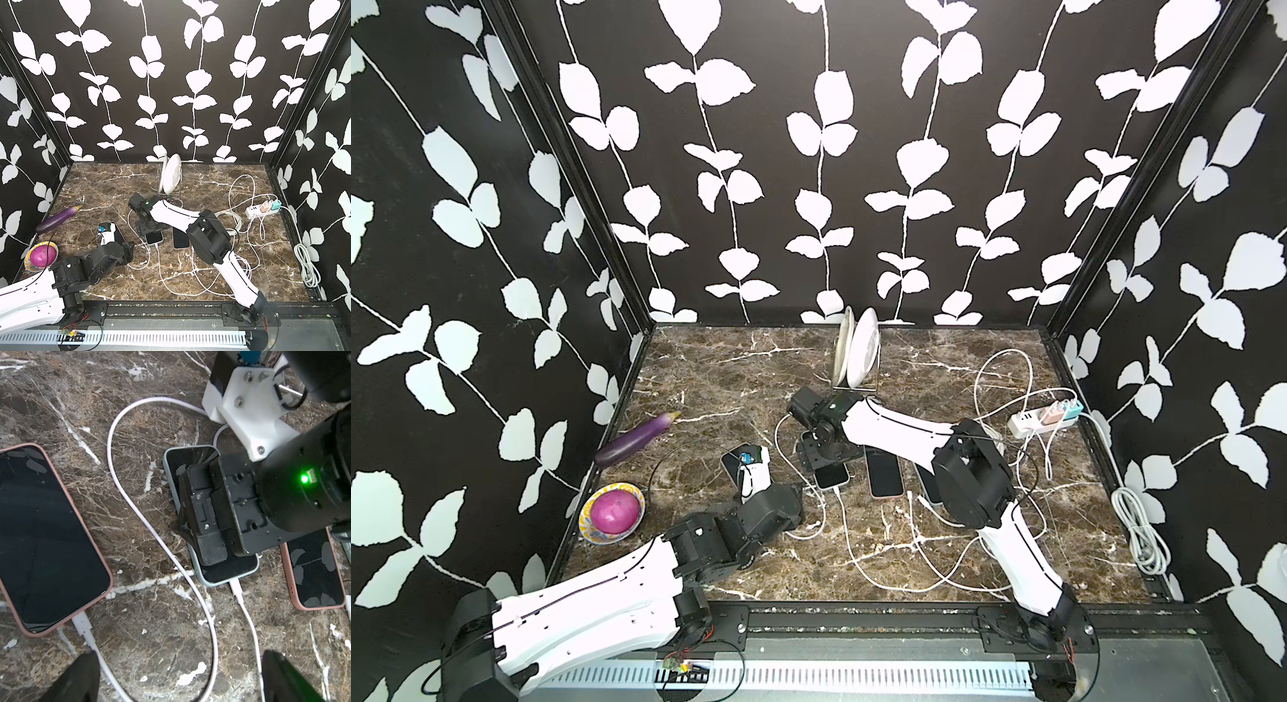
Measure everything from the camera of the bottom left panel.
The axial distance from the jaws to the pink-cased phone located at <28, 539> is 4.3 inches.
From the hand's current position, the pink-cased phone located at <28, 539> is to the left.
